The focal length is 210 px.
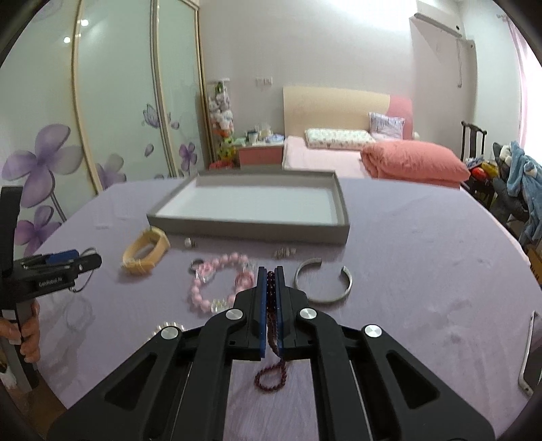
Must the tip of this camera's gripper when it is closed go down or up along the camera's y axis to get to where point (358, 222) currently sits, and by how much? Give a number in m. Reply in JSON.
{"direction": "up", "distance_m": 0.034}

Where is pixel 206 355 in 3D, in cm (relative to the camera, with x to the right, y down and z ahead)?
(-2.1, 4.3, 5.4)

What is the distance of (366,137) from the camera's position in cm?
170.8

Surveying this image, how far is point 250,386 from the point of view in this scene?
5.22 inches

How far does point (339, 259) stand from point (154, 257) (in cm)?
24.7

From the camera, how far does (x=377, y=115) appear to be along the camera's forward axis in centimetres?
175.7

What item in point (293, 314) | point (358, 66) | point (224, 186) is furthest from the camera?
point (358, 66)

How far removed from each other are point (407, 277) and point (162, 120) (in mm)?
1730

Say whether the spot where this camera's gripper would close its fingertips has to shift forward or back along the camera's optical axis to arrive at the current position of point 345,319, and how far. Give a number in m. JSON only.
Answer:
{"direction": "forward", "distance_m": 0.052}

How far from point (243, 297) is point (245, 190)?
0.357 m

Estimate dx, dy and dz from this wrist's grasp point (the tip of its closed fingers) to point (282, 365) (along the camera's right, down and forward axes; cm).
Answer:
(0.8, 8.7, 1.9)

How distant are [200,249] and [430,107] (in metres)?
2.764

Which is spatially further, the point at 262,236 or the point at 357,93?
the point at 357,93

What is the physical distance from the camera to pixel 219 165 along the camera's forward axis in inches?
80.89

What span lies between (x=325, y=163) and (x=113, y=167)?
4.558 ft

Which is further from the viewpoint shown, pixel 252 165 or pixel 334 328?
pixel 252 165

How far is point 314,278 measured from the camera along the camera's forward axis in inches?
9.12

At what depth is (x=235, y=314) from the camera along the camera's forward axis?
7.8cm

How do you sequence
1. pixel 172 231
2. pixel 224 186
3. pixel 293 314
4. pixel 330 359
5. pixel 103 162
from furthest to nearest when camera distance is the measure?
pixel 103 162 → pixel 224 186 → pixel 172 231 → pixel 293 314 → pixel 330 359

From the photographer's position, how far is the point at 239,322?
0.074m

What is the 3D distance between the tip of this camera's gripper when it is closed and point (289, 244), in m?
0.158

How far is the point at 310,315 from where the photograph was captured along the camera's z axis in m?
0.075

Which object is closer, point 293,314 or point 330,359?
point 330,359

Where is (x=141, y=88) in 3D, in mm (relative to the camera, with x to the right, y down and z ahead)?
(-899, -913, 1025)

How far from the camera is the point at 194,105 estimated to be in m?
1.810

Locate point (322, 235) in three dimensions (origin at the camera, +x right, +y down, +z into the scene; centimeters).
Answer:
(6.9, 2.1, 27.1)

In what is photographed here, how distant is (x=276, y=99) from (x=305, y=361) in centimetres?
226.3
